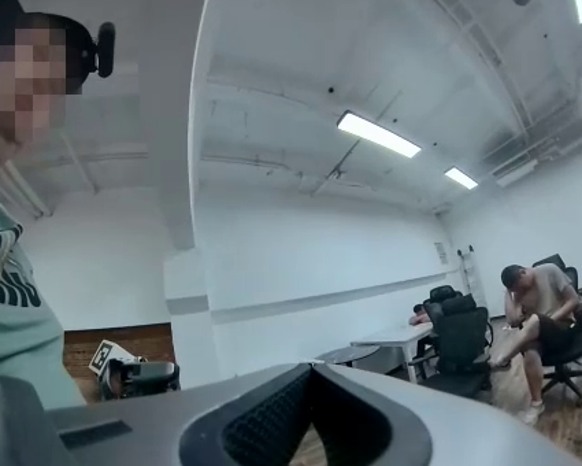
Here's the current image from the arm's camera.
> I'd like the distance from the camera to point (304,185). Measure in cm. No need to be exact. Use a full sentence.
The distance between the lens and point (304,185) is 320 cm.
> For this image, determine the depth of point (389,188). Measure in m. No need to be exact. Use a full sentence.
The camera sees point (389,188) at a depth of 3.66 m.
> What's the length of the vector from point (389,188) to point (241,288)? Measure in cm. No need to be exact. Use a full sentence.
The direct distance between point (389,188) and point (241,288) works out to 314 cm.
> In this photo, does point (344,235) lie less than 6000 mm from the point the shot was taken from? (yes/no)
Yes.
